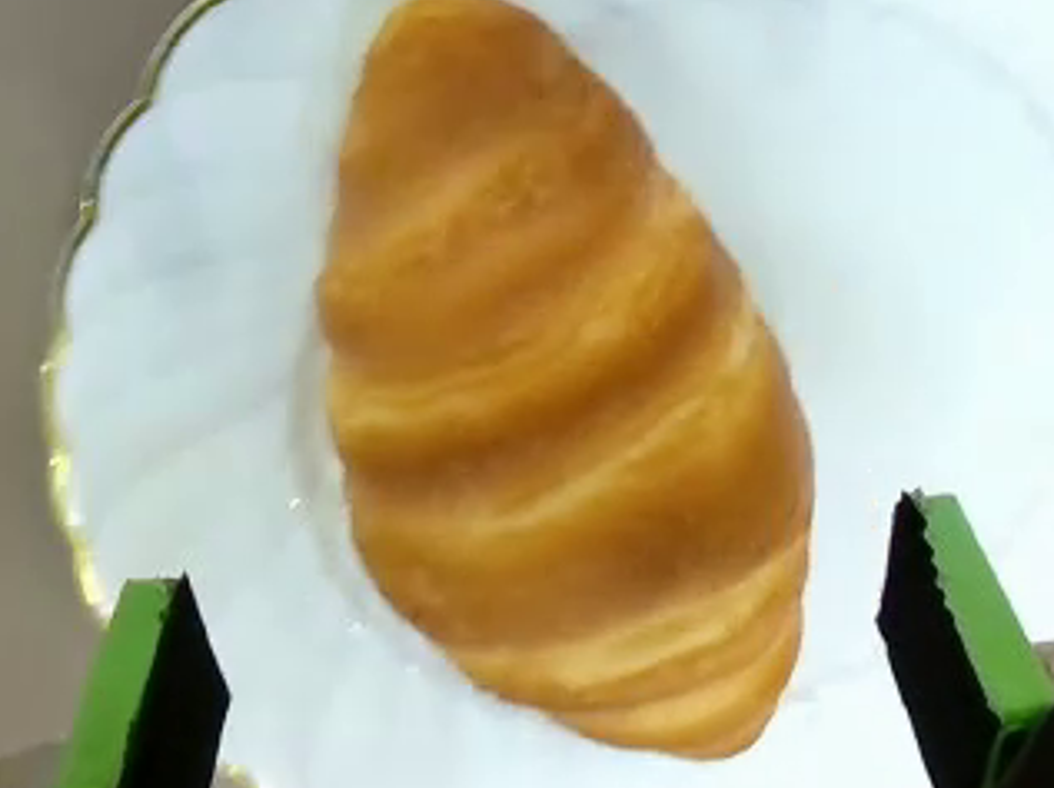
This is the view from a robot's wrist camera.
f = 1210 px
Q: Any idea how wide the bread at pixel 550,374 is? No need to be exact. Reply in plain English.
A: 6 centimetres or so.
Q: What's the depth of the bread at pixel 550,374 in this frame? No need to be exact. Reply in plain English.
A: It's 15 centimetres away.
